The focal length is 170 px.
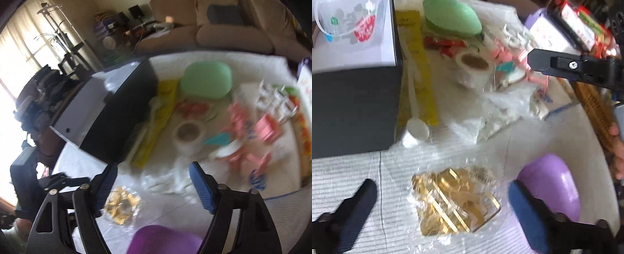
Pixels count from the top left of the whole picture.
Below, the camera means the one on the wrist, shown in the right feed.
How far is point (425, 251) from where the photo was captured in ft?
0.448

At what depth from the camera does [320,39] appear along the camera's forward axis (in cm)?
20.2

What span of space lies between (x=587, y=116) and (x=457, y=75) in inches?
15.77

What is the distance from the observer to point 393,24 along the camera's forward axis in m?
0.104

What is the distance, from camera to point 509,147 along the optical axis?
0.800ft

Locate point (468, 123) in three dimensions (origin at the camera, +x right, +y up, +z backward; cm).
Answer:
(0.0, 0.4, -20.3)

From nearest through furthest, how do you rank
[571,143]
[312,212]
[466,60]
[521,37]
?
[312,212]
[466,60]
[571,143]
[521,37]

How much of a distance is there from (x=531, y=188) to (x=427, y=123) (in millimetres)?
164

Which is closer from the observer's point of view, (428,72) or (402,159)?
(402,159)

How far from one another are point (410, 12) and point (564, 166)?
1.250 feet

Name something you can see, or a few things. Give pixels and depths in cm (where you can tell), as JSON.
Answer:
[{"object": "clear cup", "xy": [349, 13]}, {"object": "green case", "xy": [451, 17], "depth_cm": 32.5}, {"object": "yellow packet", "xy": [415, 63], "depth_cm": 23.4}, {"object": "tape roll", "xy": [473, 67], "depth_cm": 24.7}, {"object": "white scoop", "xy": [415, 130], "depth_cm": 17.2}]

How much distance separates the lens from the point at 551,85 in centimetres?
34.8

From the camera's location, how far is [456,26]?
316mm

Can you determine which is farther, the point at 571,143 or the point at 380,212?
the point at 571,143

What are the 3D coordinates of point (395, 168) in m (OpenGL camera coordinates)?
(-0.075, -0.044, -0.167)

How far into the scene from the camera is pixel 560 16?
470 millimetres

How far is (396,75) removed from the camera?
8.9 cm

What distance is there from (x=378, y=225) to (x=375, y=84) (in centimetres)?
13.1
